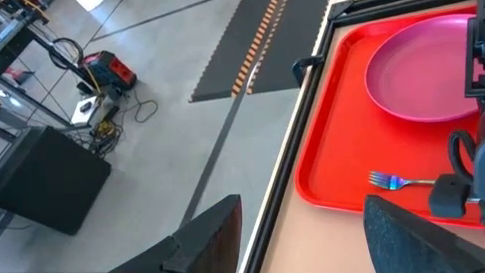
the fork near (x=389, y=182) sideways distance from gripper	173 mm right.
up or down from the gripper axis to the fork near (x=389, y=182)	Down.
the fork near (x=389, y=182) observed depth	518 mm.
